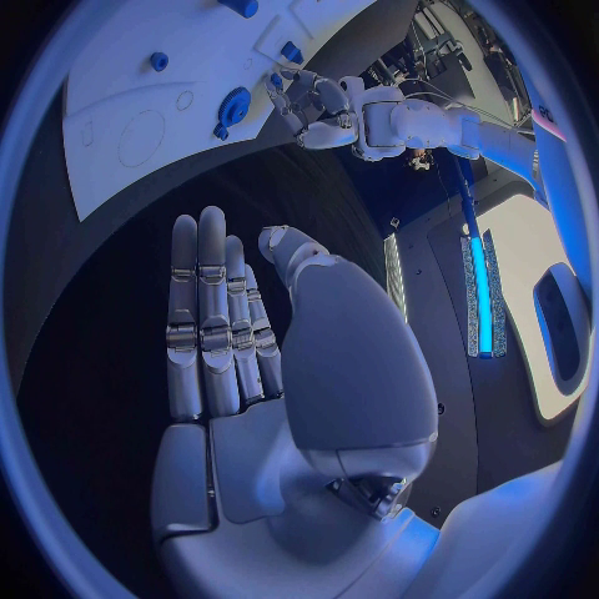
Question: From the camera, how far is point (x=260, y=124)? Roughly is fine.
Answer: Approximately 0.3 m.

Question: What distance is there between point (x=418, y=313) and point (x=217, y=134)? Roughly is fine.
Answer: Approximately 2.4 m.

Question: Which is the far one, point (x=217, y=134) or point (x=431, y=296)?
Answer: Point (x=431, y=296).

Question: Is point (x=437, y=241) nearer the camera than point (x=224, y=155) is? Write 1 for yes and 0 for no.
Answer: 0

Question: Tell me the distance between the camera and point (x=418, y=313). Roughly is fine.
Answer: Approximately 1.8 m.

